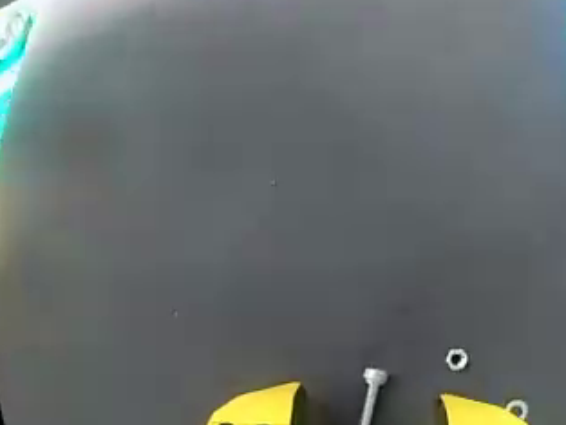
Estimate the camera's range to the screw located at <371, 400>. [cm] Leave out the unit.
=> 11.9
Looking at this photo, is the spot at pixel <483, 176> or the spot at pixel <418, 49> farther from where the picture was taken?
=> spot at pixel <418, 49>
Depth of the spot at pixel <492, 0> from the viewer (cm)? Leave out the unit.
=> 17.4
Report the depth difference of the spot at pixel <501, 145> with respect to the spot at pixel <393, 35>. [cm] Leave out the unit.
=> -3.0
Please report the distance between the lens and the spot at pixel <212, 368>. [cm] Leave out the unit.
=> 13.7
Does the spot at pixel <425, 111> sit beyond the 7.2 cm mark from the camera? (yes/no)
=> yes
